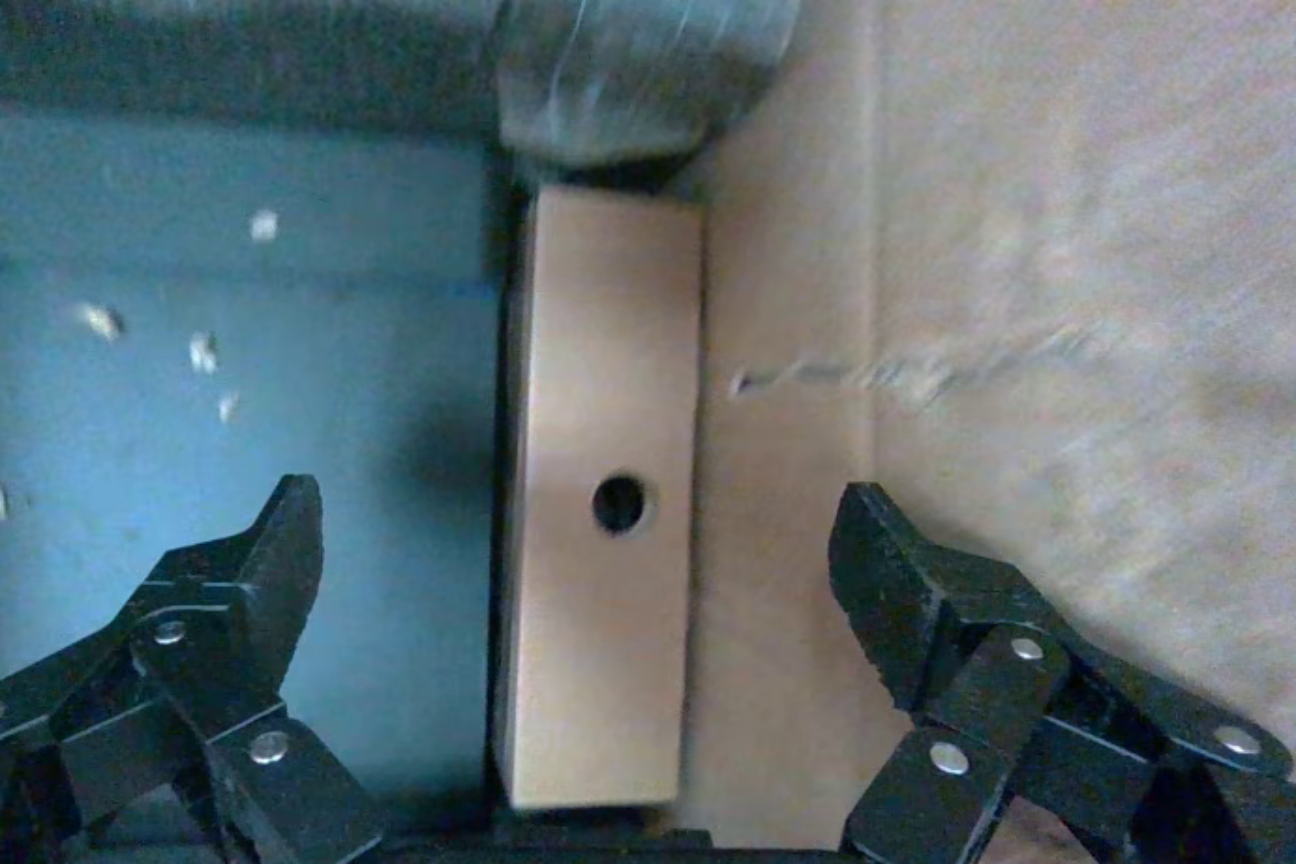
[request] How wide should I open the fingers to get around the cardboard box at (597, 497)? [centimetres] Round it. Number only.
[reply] 5
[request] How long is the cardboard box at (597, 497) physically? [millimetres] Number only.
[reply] 162
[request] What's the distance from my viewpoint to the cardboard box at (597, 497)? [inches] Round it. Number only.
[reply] 9
